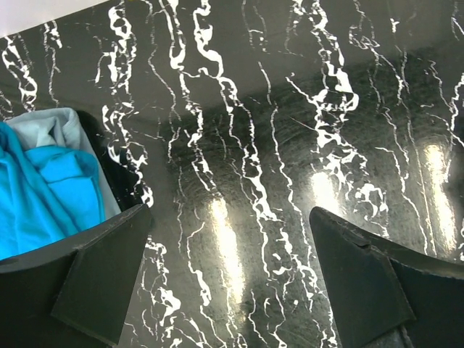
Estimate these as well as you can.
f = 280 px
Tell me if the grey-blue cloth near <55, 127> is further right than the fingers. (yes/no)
no
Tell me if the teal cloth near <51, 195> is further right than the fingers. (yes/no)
no
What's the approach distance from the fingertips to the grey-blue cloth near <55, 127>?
18.3 centimetres
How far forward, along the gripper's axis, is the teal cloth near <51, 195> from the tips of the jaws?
10.4 centimetres
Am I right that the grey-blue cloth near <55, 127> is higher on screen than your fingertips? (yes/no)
yes
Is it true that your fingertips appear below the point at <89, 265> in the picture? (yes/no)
no
